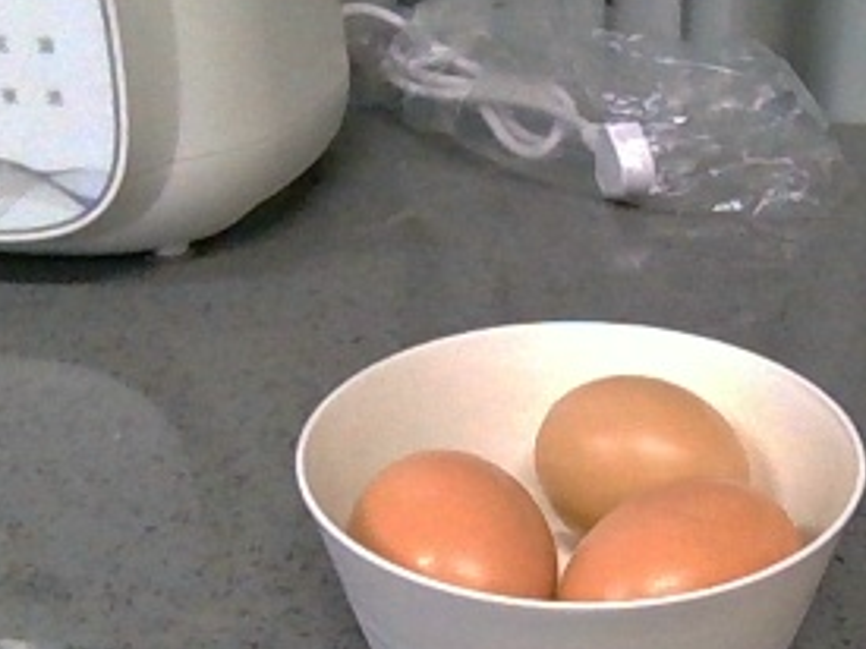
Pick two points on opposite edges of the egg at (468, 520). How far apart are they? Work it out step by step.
Actual size ≈ 4.2 cm
Edges: (367, 487), (555, 550)
Size in the image = √((555 - 367)² + (550 - 487)²) = 198 px
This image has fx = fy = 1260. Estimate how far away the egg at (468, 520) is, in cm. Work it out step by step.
Distance from the camera = focal length · actual size / size in the image = 1260 · 4.2 / 198 = 26.7 cm
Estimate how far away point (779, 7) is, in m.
0.674
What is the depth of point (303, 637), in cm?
28.4
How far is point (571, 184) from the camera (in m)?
0.579
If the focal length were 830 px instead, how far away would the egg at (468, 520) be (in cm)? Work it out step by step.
Distance from the camera = focal length · actual size / size in the image = 830 · 4.2 / 198 = 17.6 cm
